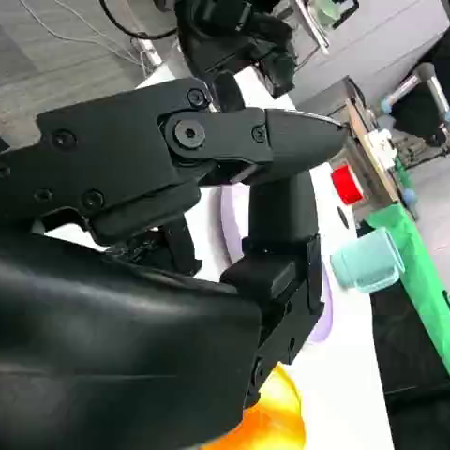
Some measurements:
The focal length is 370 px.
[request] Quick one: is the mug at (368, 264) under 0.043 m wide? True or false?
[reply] False
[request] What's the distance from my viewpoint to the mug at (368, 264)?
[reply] 55.0 cm
